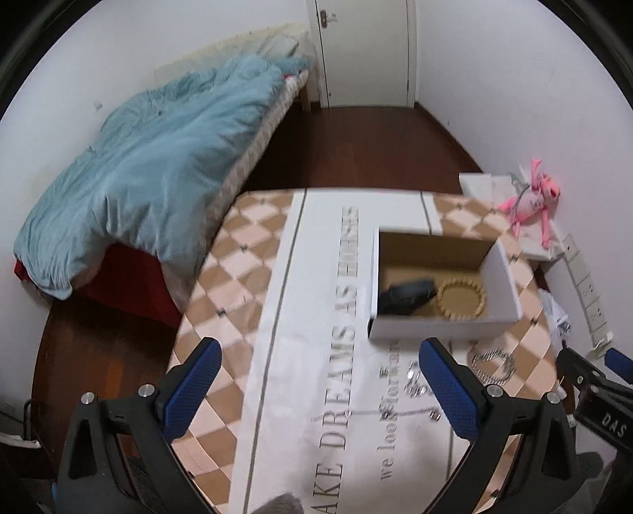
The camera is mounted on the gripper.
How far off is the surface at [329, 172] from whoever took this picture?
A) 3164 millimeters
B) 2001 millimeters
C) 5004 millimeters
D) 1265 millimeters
D
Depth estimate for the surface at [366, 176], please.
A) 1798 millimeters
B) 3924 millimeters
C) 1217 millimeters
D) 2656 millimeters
C
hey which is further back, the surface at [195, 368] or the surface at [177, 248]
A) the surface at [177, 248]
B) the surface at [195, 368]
A
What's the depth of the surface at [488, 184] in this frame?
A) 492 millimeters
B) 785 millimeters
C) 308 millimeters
B
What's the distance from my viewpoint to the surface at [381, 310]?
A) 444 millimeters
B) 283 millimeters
B
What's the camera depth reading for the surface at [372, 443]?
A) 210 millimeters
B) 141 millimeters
A
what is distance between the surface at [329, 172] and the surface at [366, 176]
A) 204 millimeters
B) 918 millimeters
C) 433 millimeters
A
